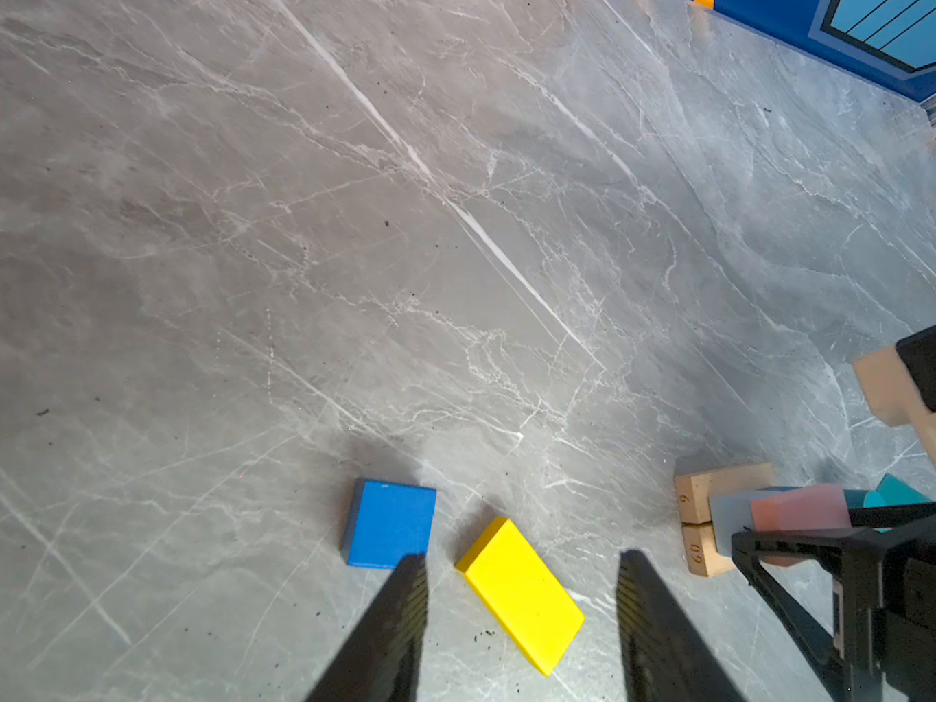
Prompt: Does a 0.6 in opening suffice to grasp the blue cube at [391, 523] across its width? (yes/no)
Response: No

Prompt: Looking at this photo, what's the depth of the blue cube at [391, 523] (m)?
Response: About 0.184 m

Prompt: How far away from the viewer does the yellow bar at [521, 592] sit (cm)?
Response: About 21.3 cm

